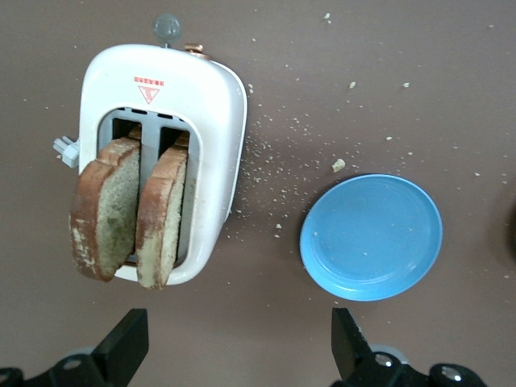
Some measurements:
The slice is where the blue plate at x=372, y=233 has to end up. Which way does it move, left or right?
Left
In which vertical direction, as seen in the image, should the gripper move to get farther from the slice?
Down
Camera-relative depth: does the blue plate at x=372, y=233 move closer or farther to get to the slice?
Closer
